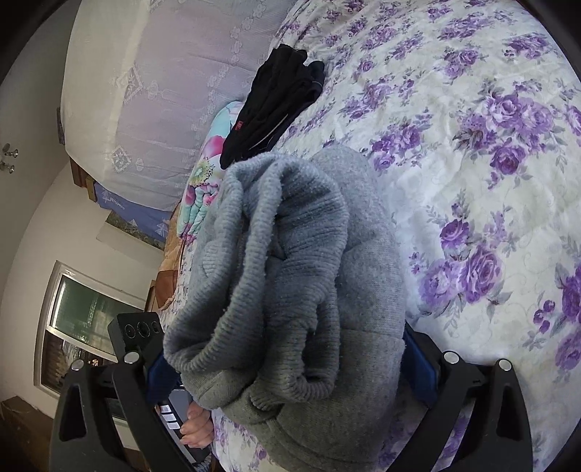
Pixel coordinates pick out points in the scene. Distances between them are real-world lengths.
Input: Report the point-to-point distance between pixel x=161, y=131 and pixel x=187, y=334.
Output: Approx. 107.5 centimeters.
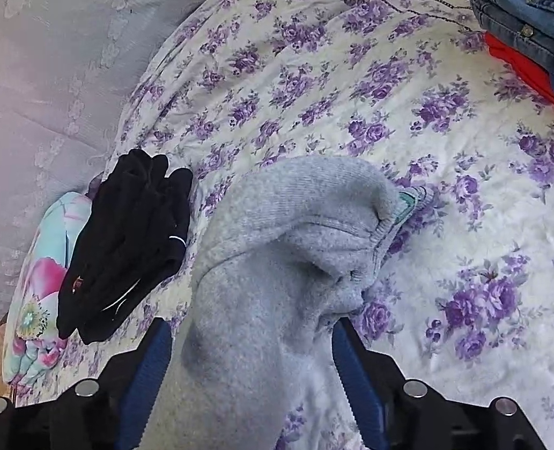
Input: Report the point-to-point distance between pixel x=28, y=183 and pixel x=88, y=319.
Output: Approx. 53.5 centimeters.
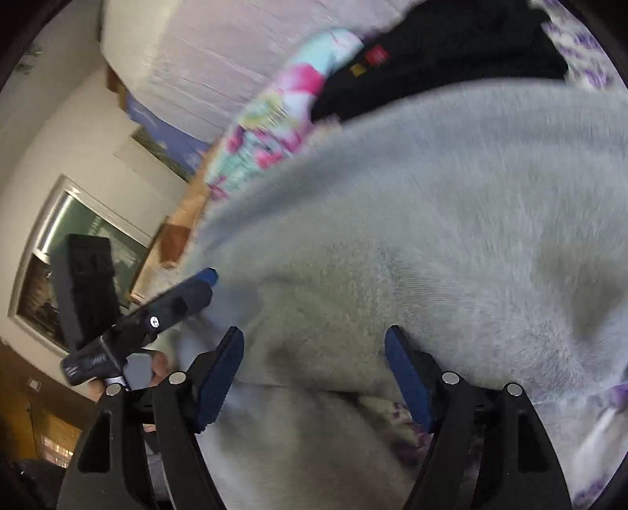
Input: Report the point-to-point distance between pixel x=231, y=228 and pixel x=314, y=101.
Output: Approx. 17.3 centimeters.
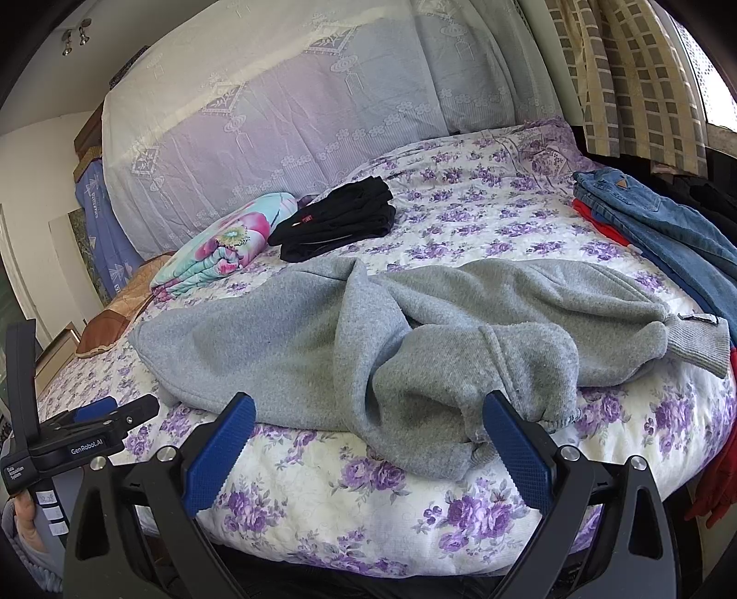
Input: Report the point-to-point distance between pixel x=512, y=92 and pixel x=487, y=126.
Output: Approx. 18.2 centimeters.
